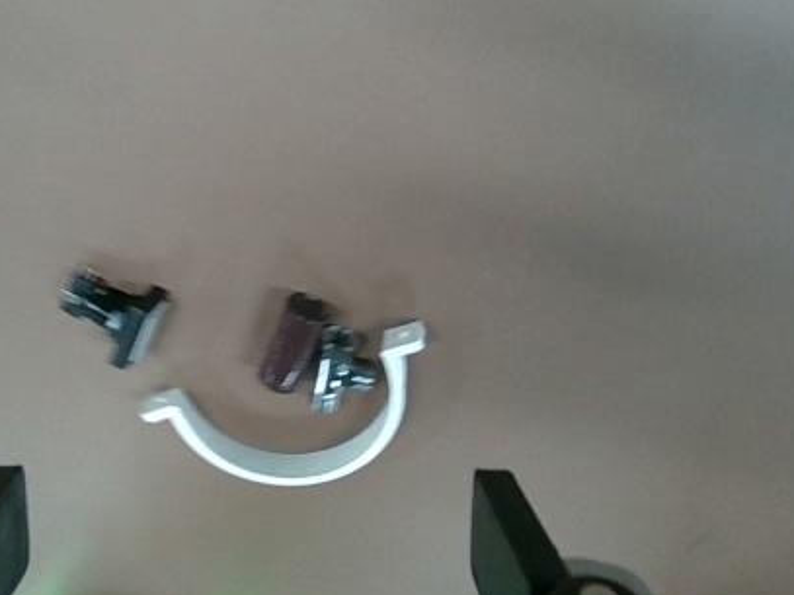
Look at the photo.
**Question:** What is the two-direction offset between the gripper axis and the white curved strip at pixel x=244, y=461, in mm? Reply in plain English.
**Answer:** The alignment correction needed for the white curved strip at pixel x=244, y=461 in the end effector's frame is 27 mm left and 137 mm down.

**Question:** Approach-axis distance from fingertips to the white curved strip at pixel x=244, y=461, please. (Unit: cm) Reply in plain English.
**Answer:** Along the gripper's pointing direction, the white curved strip at pixel x=244, y=461 lies ahead of the fingertips by 35.9 cm.

